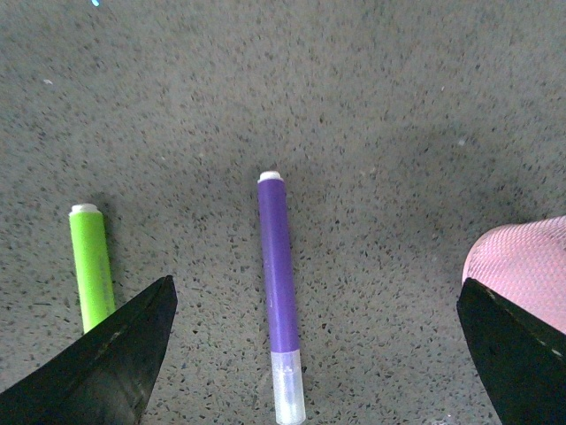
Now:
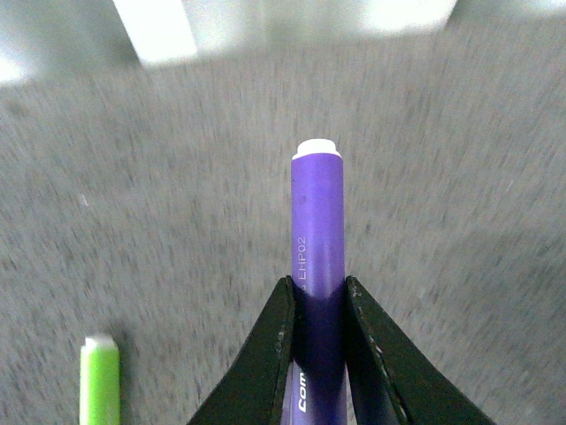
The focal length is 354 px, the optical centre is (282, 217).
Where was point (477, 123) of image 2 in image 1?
[422, 30]
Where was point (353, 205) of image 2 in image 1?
[309, 98]
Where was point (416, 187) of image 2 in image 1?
[365, 84]
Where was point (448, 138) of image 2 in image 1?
[396, 42]
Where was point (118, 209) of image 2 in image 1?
[86, 91]
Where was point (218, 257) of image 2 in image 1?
[188, 138]
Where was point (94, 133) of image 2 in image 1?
[48, 10]
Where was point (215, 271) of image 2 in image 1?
[186, 151]
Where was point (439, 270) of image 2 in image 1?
[379, 155]
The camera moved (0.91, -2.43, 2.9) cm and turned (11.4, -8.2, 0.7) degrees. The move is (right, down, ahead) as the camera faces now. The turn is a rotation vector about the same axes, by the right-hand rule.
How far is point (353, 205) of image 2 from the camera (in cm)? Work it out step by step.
In image 1: (309, 98)
Lens distortion: small
Corrected for the turn = (309, 98) rotated by (-11.4, 8.2, -0.7) degrees = (358, 170)
Parallax in y = 170 − 205 = -35 px
Pixels from centre = 170 − 217 = -47 px
Depth = (focal length × move down − pixels from centre × move ahead) / parallax = (354 × (-2.43) − (-47) × 2.9) / (-35) = (-860.22 − (-136.3)) / (-35) = -723.92 / (-35) = 20.7 cm
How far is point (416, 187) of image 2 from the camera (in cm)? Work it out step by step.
In image 1: (365, 84)
Lens distortion: small
Corrected for the turn = (365, 84) rotated by (-11.4, 8.2, -0.7) degrees = (413, 155)
Parallax in y = 155 − 187 = -32 px
Pixels from centre = 155 − 217 = -62 px
Depth = (focal length × move down − pixels from centre × move ahead) / parallax = (354 × (-2.43) − (-62) × 2.9) / (-32) = (-860.22 − (-179.8)) / (-32) = -680.42 / (-32) = 21.3 cm
